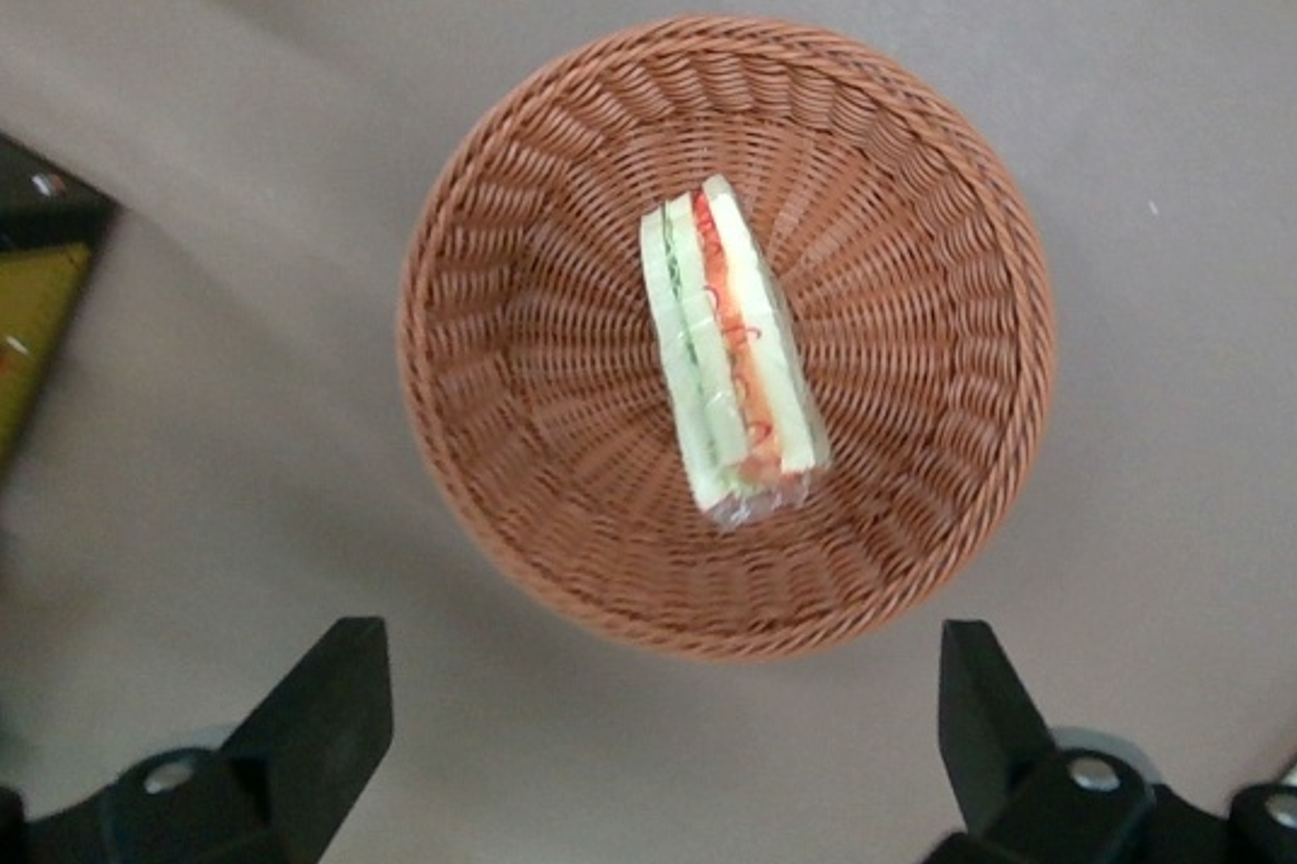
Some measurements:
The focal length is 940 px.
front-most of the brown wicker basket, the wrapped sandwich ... The wrapped sandwich.
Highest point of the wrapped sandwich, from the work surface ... 12.9 centimeters.
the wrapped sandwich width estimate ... 5.3 centimeters.
